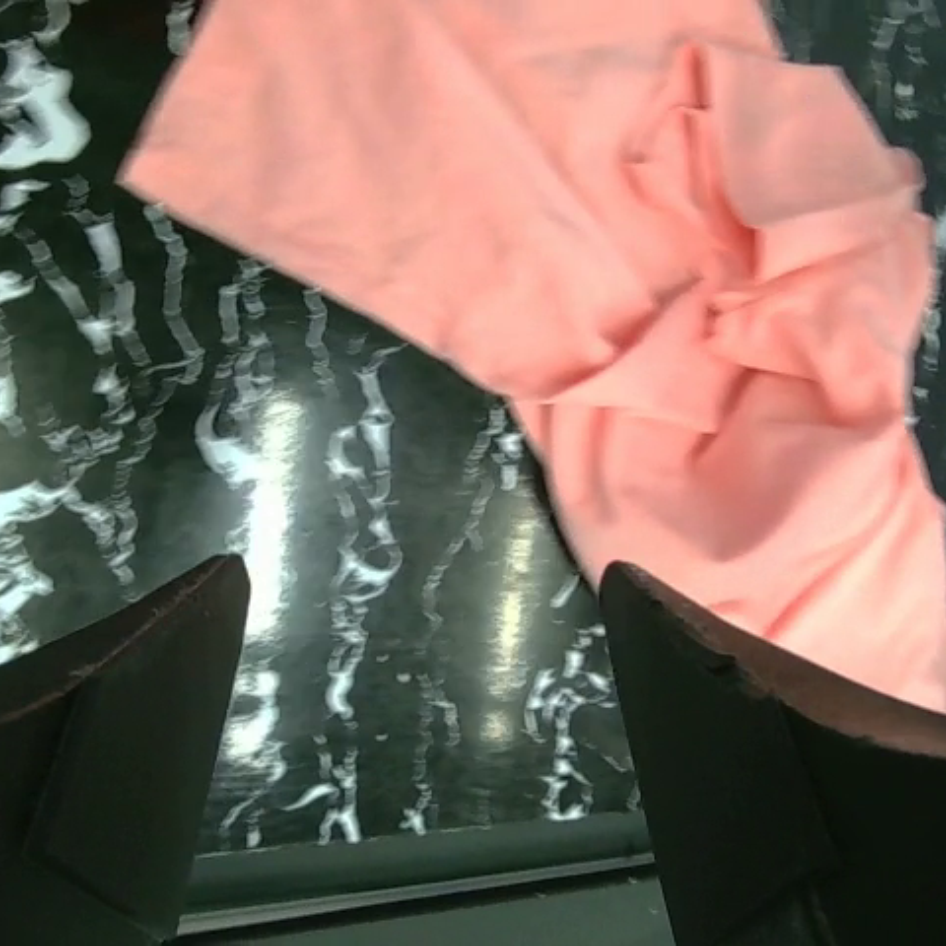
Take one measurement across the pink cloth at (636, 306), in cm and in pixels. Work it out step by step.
Physical size ≈ 23.2 cm
Edge pixels: (528, 436), (834, 72)
Size in the image = sqrt((834 - 528)^2 + (436 - 72)^2) = 476 px
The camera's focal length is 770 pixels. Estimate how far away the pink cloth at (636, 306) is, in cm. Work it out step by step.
Distance from the camera = focal length * physical size / size in the image = 770 * 23.2 / 476 = 37.5 cm
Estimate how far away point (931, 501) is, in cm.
41.8
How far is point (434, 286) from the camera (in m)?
0.333
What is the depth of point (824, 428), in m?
0.361
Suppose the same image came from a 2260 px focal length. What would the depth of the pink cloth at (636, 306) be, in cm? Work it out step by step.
Distance from the camera = focal length * physical size / size in the image = 2260 * 23.2 / 476 = 110.2 cm
